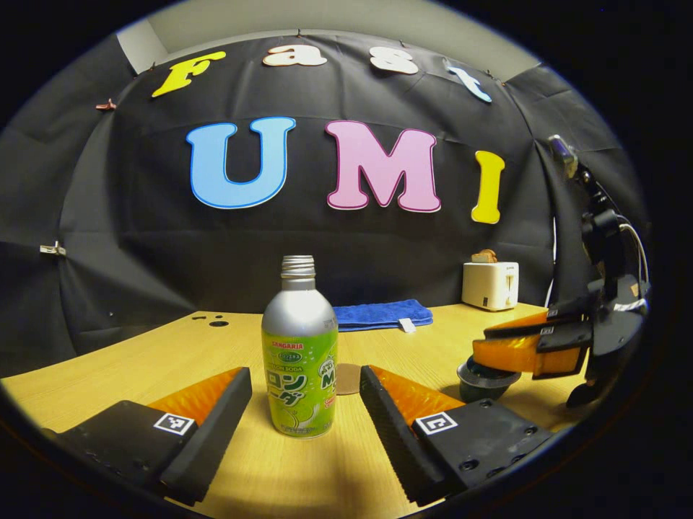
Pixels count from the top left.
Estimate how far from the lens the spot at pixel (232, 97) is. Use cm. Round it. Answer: 44 cm.
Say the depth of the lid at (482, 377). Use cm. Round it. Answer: Somewhere near 17 cm.
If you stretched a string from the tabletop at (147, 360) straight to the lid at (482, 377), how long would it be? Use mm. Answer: About 461 mm, straight-line.
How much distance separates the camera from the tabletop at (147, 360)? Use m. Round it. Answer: Around 0.23 m.
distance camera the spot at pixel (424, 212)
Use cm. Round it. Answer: 62 cm, roughly.
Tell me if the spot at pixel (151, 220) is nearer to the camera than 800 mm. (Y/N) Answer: Y
